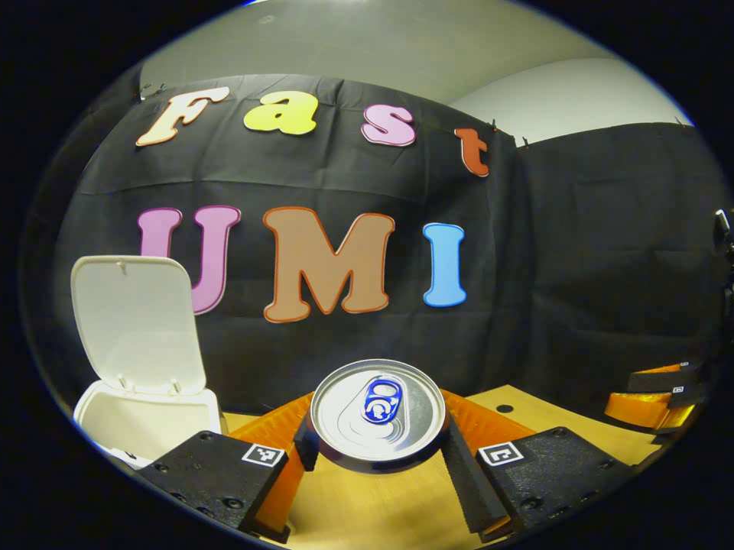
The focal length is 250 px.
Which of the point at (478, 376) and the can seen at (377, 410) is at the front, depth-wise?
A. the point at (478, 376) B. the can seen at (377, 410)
B. the can seen at (377, 410)
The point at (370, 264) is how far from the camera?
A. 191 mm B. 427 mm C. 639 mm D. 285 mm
C. 639 mm
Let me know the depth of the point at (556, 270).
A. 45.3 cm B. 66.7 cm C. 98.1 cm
B. 66.7 cm
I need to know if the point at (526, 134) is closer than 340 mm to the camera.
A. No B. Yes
A. No
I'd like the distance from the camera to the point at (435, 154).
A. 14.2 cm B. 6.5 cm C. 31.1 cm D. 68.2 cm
D. 68.2 cm
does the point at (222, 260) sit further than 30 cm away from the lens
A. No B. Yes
B. Yes
